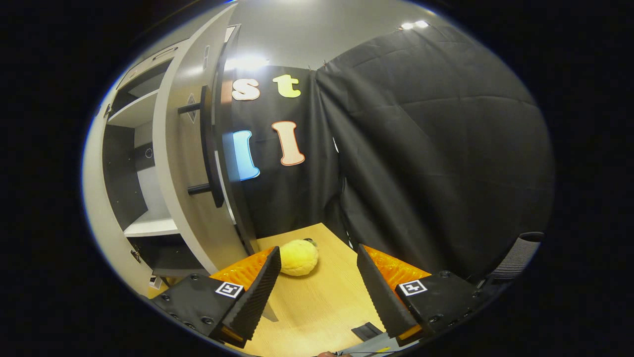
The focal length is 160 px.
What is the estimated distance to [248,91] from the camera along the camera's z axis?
0.750m

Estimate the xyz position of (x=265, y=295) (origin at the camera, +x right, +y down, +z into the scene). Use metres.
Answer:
(-0.037, 0.092, 0.081)

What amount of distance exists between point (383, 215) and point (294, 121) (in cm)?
81.4

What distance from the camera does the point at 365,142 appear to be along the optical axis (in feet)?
2.735

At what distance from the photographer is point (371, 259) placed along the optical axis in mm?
109

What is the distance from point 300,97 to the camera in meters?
0.963

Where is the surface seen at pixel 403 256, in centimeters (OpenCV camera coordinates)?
(46.1, 45.3, 67.8)

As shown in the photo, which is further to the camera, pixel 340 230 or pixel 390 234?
pixel 340 230

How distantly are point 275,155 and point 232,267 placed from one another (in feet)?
2.607

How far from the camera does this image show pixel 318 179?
98.5 centimetres

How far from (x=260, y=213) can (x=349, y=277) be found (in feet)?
1.886

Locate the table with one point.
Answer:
[317,307]

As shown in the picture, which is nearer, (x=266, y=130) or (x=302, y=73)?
(x=266, y=130)

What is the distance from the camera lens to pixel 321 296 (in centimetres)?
39.2

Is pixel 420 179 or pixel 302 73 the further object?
pixel 302 73

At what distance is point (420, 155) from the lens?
0.577m

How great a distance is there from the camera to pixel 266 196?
811 millimetres

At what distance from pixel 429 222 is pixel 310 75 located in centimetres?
141.1
